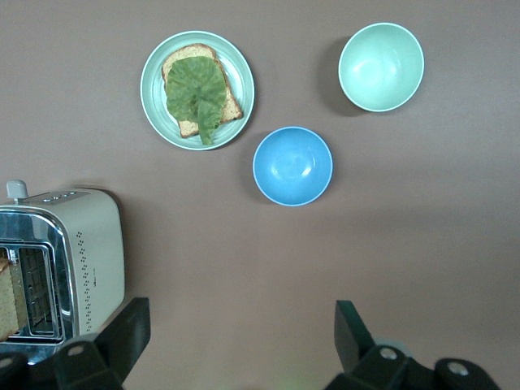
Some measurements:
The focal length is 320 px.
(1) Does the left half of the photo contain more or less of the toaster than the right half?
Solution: More
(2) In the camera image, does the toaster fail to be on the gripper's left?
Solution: No
